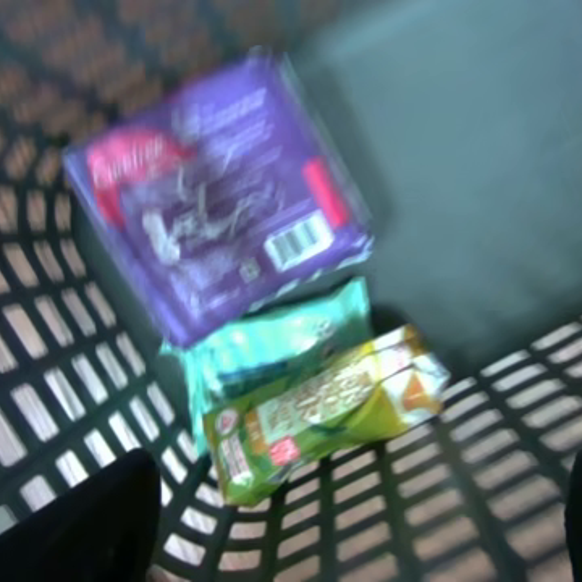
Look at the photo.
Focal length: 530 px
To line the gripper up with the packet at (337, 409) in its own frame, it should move 0.9 centimeters to the left and 10.7 centimeters down.
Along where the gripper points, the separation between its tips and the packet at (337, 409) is 15.4 centimeters.
